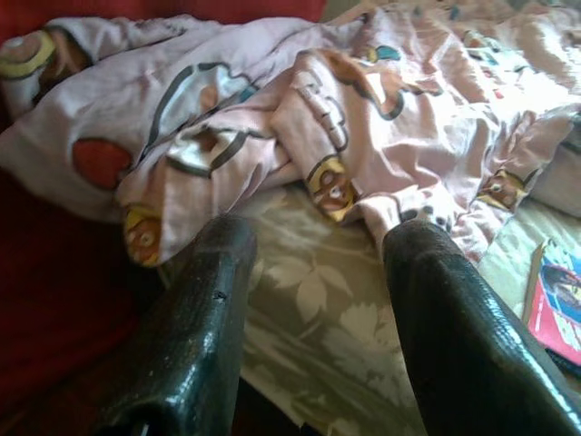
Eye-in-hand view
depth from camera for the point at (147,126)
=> Approx. 401 millimetres
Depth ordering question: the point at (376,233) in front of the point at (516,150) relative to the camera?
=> Yes
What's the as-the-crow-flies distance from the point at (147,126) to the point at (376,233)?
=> Approx. 270 millimetres
